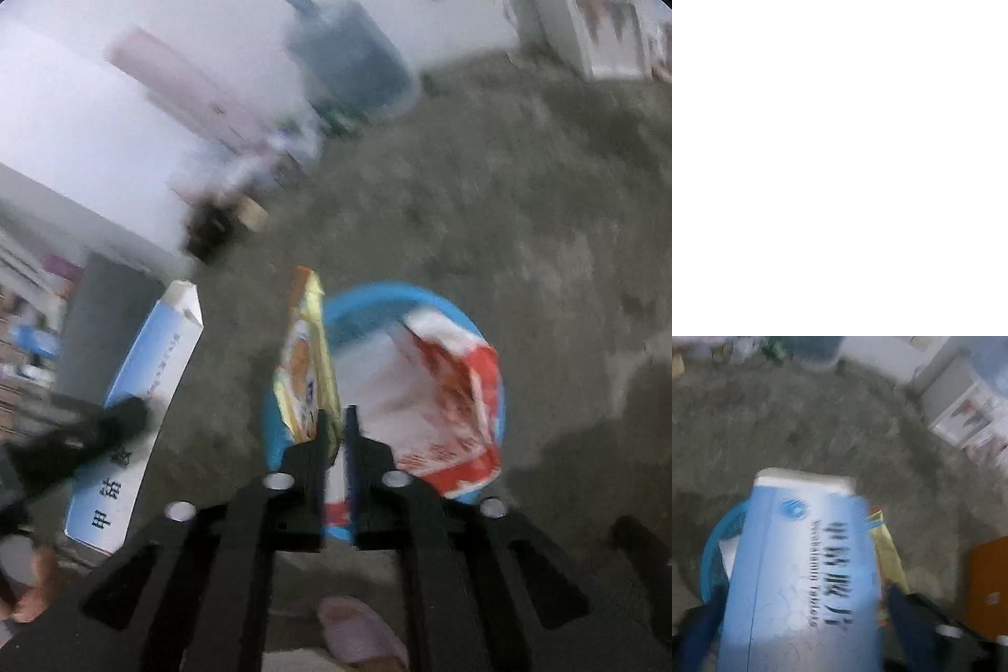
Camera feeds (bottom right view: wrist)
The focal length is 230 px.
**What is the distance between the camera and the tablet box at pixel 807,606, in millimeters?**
86 millimeters

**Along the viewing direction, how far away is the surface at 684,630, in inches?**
2.4 inches

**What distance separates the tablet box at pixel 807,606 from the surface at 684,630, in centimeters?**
5.2 centimeters

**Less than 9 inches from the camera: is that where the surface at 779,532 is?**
yes

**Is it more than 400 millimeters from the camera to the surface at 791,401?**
yes

